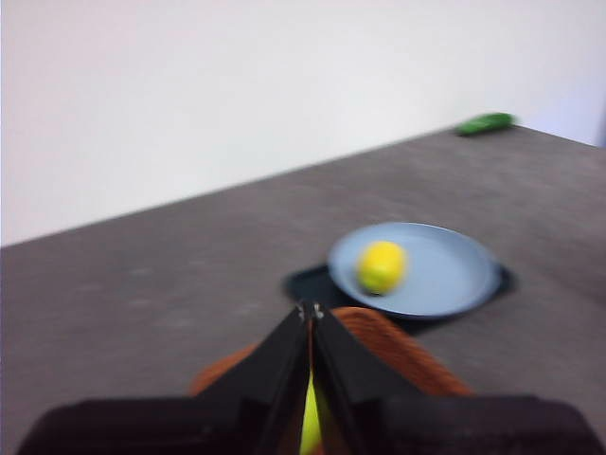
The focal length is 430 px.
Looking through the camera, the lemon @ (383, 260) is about 52.9 centimetres away.
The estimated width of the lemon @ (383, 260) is 5.7 centimetres.
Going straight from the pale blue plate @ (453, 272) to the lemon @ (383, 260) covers 11.6 centimetres.
